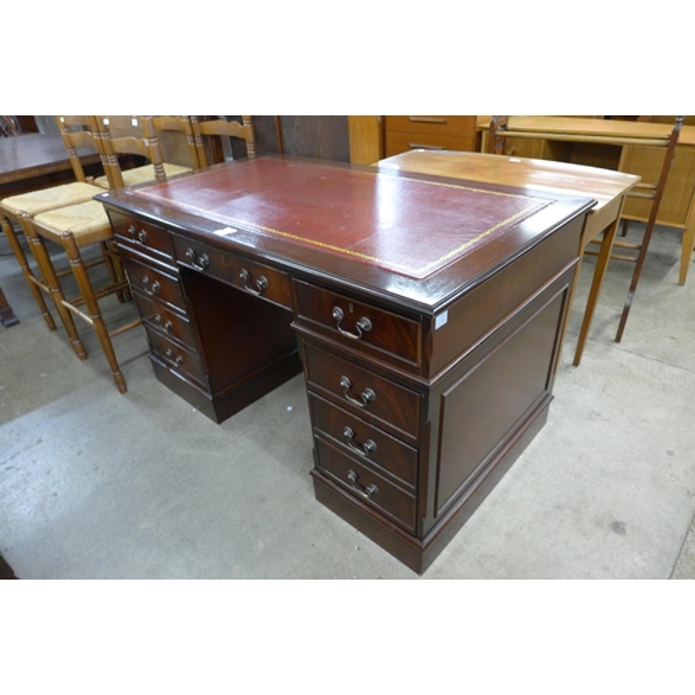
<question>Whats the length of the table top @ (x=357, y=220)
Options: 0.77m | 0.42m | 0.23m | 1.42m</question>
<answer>1.42m</answer>
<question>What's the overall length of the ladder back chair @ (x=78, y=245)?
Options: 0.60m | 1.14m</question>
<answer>1.14m</answer>
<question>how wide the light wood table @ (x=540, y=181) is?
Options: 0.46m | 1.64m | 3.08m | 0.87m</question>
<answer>0.87m</answer>
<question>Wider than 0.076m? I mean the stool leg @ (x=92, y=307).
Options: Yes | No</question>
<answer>No</answer>
